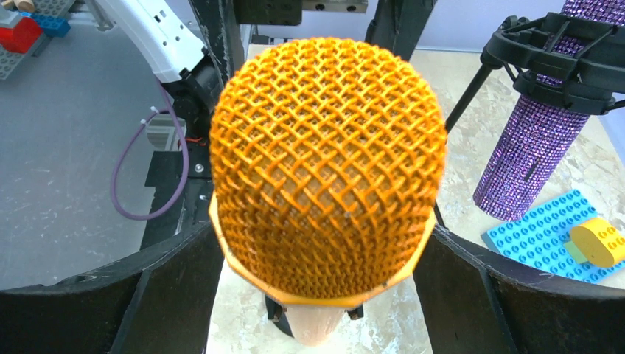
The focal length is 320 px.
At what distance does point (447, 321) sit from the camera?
0.100 metres

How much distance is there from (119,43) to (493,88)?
0.765 m

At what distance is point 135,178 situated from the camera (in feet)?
1.650

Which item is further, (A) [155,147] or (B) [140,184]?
(A) [155,147]

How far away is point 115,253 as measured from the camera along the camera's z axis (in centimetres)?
44.6

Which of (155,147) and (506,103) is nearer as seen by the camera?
(155,147)

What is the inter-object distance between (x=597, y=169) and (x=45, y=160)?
3.094 ft

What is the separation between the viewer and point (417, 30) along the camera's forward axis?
16.0 cm

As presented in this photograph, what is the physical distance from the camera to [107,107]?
0.565 m

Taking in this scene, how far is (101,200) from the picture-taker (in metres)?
0.482

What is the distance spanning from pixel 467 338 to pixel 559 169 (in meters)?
0.620

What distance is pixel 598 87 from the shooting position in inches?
6.10

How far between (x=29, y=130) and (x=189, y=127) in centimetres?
28.2

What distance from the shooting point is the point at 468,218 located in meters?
0.510

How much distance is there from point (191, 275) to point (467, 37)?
0.806 m

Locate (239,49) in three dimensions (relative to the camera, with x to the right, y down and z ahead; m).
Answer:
(-0.045, -0.075, 0.181)

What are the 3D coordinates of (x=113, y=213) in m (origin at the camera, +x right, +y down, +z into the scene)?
(-0.305, 0.048, 0.474)

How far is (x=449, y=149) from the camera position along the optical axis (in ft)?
1.875

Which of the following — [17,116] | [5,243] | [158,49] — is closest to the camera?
[158,49]

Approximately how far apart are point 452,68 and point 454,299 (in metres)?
0.683

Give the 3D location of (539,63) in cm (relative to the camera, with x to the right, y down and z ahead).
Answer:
(11.3, -6.0, 16.1)

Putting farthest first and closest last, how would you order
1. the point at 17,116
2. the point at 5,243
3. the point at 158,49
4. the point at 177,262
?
the point at 17,116 → the point at 5,243 → the point at 158,49 → the point at 177,262
